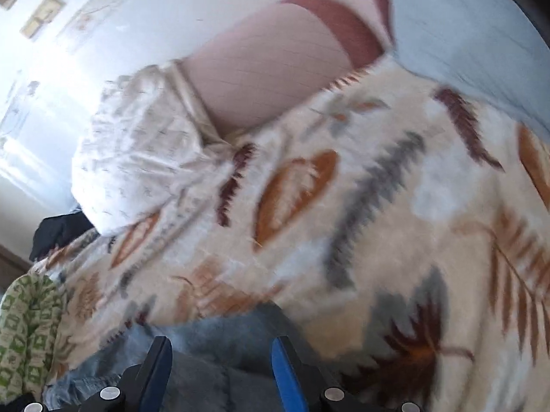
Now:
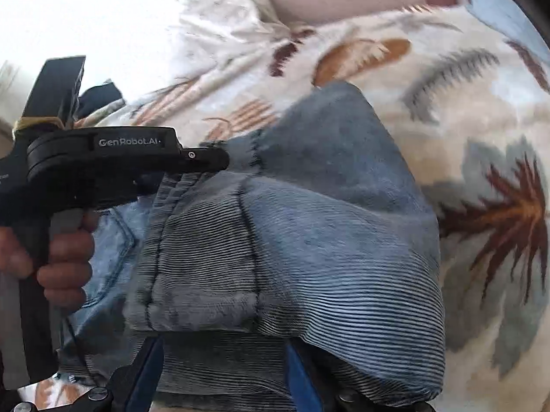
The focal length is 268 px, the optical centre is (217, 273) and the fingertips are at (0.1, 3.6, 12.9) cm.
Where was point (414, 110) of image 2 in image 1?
[332, 277]
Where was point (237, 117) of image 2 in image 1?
[198, 279]
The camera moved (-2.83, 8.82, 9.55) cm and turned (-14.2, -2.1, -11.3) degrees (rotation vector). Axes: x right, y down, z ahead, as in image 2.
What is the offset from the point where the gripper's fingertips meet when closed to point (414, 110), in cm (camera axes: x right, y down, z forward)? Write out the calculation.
Same point in image 1: (332, 277)
Lens distortion: too large to triangulate
Depth by eye ~ 13.3 cm
Right of the camera ~ 15.0 cm
Down from the camera ~ -12.4 cm
From the fingertips = (right, down, depth) - fingertips = (15.0, -12.4, 13.3) - (0.1, 3.6, 12.9) = (14.9, -16.0, 0.4) cm
Between the fingers? no
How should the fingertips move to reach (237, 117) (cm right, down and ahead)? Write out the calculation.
Same point in image 1: (198, 279)
Lens distortion: too large to triangulate
Depth by eye ~ 25.7 cm
Right of the camera ~ 2.2 cm
Down from the camera ~ -17.1 cm
From the fingertips = (right, down, depth) - fingertips = (2.2, -17.1, 25.7) - (0.1, 3.6, 12.9) = (2.1, -20.7, 12.8) cm
Between the fingers? no
